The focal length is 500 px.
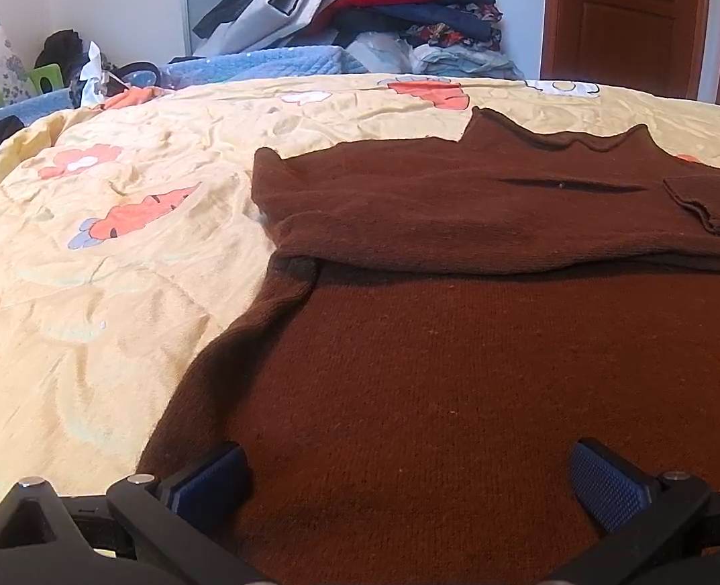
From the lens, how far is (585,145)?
37.4 centimetres

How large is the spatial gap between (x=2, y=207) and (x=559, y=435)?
453 millimetres

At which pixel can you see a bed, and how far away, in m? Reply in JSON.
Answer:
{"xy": [47, 297], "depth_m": 0.234}

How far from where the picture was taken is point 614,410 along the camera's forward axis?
0.148 m

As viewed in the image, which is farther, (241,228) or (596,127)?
(596,127)

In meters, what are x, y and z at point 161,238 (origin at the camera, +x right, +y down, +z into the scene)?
(-0.115, -0.032, 0.275)

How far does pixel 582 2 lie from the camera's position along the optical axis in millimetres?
1962

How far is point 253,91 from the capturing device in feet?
2.019

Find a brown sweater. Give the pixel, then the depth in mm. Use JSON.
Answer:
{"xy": [550, 364], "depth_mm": 170}

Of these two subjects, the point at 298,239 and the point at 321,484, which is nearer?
the point at 321,484

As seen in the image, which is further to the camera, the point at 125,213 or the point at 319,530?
the point at 125,213

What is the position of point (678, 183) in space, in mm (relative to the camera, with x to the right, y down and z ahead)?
(206, -76, 275)

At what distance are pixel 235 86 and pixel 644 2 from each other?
2.312 metres

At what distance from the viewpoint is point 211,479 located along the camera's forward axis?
0.112m

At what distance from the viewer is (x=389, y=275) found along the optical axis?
22.1 cm

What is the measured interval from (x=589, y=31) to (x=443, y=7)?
2.722ft

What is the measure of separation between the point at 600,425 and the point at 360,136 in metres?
0.317

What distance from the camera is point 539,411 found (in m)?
0.152

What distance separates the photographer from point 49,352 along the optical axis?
7.71 inches
